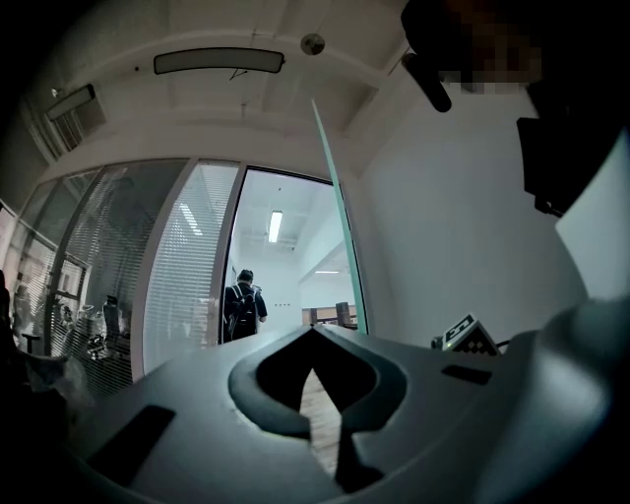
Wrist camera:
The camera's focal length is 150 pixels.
how far is it pixel 243,156 to pixel 442,186
(Unit: inches) Roughly is fine. Digits only. -> 61
i need the depth for pixel 442,186
(Unit: inches) Roughly is fine. Digits only. -> 28
Please tell me the depth of pixel 218,278 as seen from the camera. (Unit: inches) Roughly is fine. Digits only. -> 28
